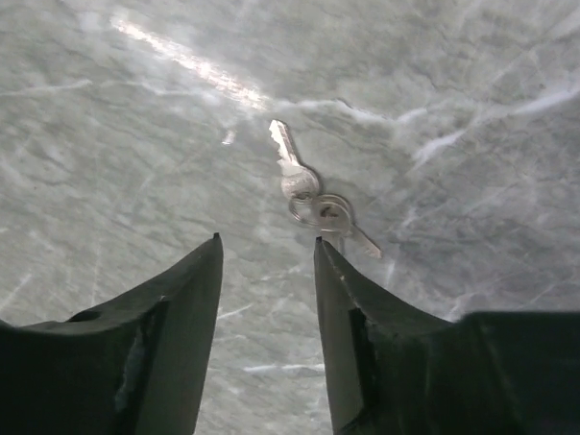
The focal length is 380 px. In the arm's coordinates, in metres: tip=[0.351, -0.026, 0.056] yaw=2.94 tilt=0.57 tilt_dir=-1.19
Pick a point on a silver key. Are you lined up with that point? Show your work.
Silver key: pixel (302, 185)
Spot straight below the gripper: (297, 209)
Offset right in the image ≈ 0.002 m
Offset up in the image ≈ 0.013 m
Image right, in the arm's axes = (cos(yaw), sin(yaw)) = (cos(2.94), sin(2.94)) = (-0.980, 0.200)
Image up, in the arm's axes = (-sin(yaw), cos(yaw)) = (-0.200, -0.980)
Move = offset right * image right + offset up * image up = 0.002 * (-0.980, 0.200) + 0.013 * (-0.200, -0.980) = (-0.005, -0.012) m
Target = tip + move = (0.351, -0.026) + (-0.005, -0.012) = (0.346, -0.038) m
Length of the move = sqrt((-0.005)^2 + (-0.012)^2) = 0.013 m
Lined up (within 0.02 m)? 0.013 < 0.02, so yes
